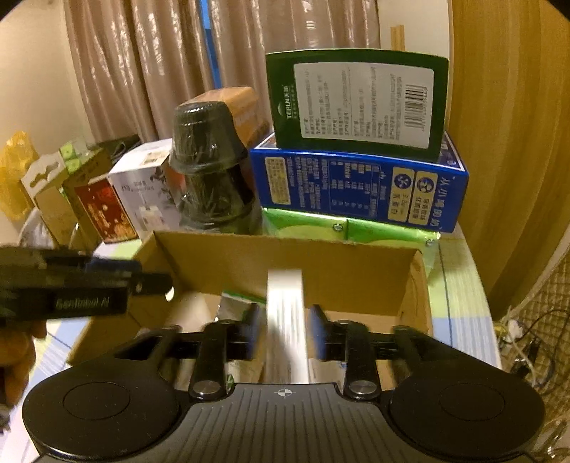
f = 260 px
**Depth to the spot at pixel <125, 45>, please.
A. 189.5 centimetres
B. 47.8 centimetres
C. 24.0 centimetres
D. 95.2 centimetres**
D

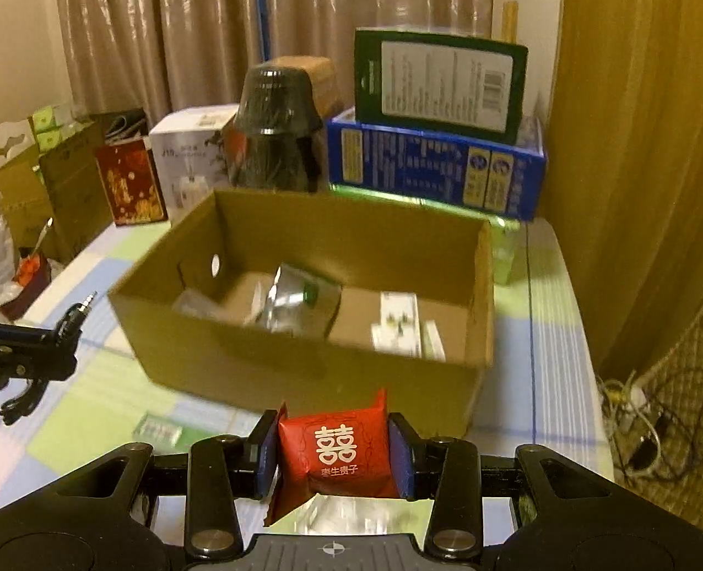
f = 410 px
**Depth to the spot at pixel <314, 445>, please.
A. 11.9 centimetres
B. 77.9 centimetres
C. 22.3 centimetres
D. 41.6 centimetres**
A

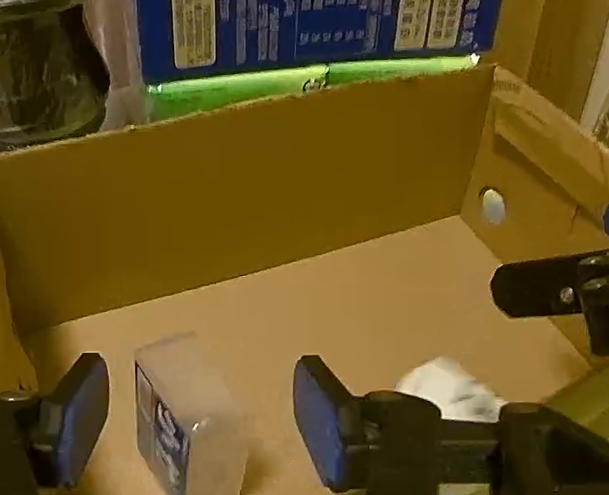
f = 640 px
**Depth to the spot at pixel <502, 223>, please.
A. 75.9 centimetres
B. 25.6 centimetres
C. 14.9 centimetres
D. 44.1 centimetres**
D

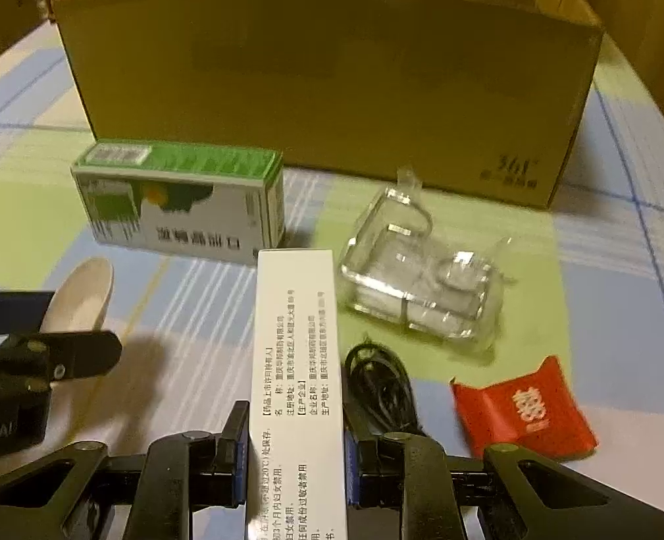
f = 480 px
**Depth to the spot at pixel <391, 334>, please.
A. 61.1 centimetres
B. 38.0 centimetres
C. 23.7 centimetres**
C

